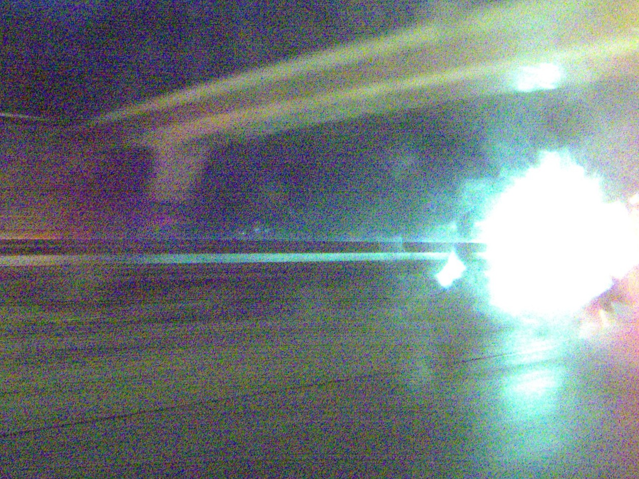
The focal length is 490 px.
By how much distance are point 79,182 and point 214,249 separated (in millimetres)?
6132

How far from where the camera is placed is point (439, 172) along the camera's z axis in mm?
52414

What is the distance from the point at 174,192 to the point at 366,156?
1929 centimetres

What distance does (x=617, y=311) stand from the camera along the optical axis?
909 centimetres

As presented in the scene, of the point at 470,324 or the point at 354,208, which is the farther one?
the point at 354,208

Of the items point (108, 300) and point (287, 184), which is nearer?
point (108, 300)

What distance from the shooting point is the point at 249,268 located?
1004 cm

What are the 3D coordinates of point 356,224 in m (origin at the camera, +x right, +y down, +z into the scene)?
(2.53, -0.98, 33.73)

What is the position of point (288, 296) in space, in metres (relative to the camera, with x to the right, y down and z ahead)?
(-0.61, 1.09, 9.98)

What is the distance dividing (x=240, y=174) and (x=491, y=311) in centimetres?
3411

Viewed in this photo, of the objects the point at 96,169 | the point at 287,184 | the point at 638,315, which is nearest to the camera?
the point at 638,315

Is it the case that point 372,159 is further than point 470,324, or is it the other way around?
point 372,159

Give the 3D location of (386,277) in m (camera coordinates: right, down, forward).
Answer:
(1.65, 0.88, 12.00)

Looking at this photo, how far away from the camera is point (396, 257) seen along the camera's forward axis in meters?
11.8

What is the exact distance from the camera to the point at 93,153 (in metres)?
15.5

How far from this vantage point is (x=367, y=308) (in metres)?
9.03

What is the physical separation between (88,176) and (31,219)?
6.21 ft

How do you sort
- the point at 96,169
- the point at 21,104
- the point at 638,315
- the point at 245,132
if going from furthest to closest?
the point at 245,132, the point at 96,169, the point at 21,104, the point at 638,315

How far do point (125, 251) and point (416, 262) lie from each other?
6654 millimetres

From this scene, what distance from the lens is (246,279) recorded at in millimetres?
10282

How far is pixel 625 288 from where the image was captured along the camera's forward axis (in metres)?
12.5

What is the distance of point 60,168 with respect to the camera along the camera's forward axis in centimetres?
1506

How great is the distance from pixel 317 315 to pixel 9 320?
462cm
